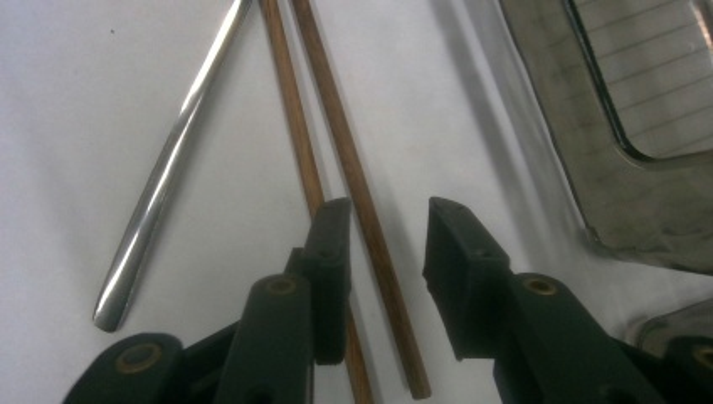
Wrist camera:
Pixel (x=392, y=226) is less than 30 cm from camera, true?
Yes

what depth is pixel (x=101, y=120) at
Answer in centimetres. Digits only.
12.5

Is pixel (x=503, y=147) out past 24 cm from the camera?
No

